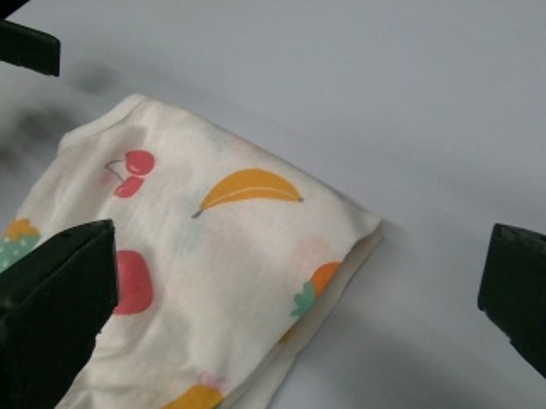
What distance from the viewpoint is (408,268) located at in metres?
0.137

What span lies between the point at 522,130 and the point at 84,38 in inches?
13.22

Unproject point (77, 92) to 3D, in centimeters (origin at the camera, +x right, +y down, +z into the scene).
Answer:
(-14.7, -8.4, 27.2)

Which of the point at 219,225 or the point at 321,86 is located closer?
the point at 219,225

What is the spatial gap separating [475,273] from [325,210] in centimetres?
5.6

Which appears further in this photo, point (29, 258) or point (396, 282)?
point (396, 282)

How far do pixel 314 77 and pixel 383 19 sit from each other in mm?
57

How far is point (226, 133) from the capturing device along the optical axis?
0.174 metres

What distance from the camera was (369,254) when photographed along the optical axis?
0.144 meters

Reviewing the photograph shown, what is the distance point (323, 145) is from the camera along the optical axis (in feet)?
0.591

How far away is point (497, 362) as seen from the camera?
11.5cm

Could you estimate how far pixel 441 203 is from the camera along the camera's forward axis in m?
0.148

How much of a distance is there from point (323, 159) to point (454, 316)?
0.086 meters

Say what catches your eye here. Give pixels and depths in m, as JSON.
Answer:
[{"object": "yellow banana", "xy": [246, 188], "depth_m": 0.155}]

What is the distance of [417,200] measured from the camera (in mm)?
151

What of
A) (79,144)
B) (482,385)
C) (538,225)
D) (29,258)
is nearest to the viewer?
(29,258)

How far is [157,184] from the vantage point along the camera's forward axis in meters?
0.171

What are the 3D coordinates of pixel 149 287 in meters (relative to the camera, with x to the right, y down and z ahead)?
(-0.049, 0.033, 0.145)
